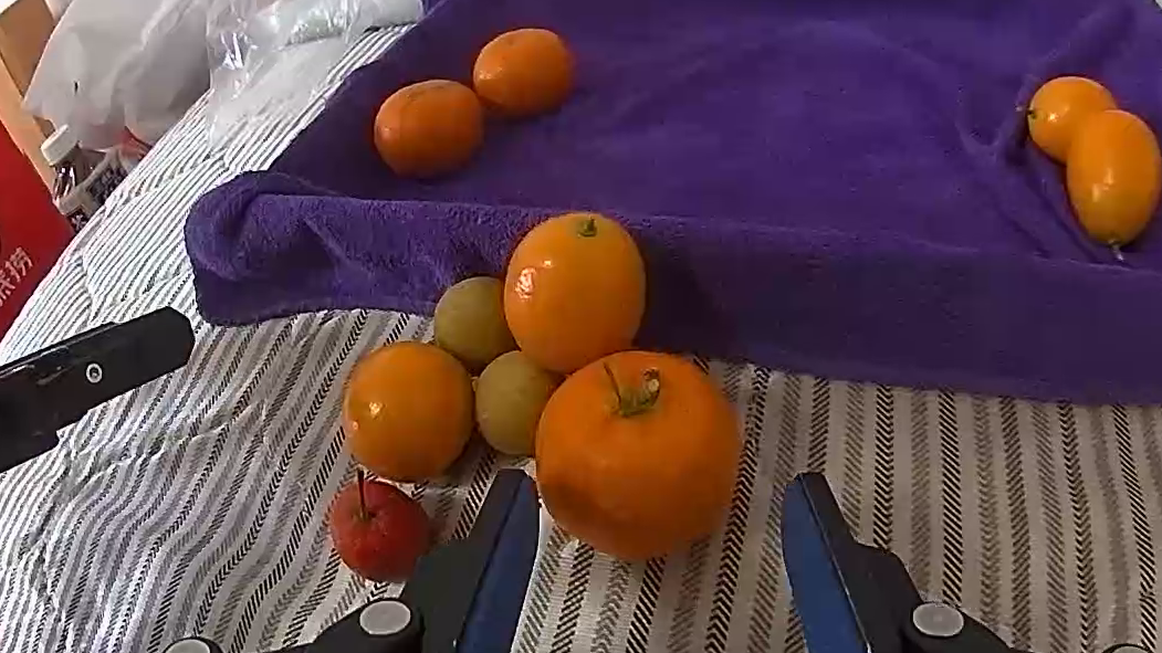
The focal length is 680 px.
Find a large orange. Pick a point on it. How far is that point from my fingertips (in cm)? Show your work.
Where the fingertips would meet: at (662, 505), depth ≈ 12.9 cm
Large orange: at (640, 440), depth ≈ 12.2 cm
Forward = object depth - fingertip depth = 12.2 - 12.9 = -0.7 cm
Right of the fingertips ≈ -0.4 cm
Down from the fingertips ≈ -1.4 cm
Distance = √(forward² + right² + down²) = √((-0.7)² + (-0.4)² + (-1.4)²) = 1.6 cm
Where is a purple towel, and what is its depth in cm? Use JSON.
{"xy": [799, 125], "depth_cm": 22.8}
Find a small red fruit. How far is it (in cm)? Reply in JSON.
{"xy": [381, 529], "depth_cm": 13.5}
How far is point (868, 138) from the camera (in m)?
0.22
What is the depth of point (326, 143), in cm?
22.5
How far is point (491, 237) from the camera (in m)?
0.17
